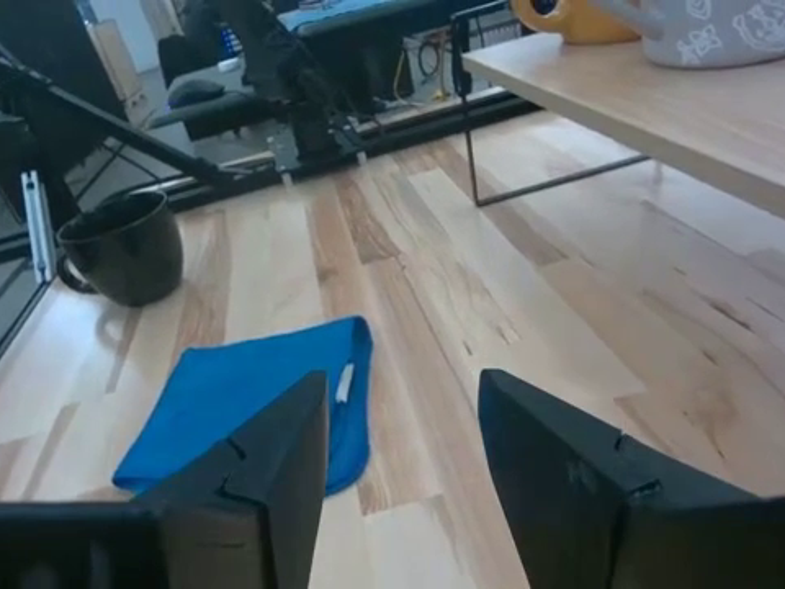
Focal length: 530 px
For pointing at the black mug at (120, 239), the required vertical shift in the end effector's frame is down.
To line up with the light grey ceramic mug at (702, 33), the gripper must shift right.
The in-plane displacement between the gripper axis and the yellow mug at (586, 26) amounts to 15.9 cm to the right and 10.5 cm up.
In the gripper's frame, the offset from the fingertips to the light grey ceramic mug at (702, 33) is 17.4 cm to the right, 8.8 cm up and 21.3 cm forward.
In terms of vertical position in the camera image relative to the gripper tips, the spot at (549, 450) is further down.
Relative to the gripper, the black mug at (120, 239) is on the left.
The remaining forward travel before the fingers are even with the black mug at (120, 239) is 37.3 cm.
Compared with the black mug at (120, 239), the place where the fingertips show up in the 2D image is lower.
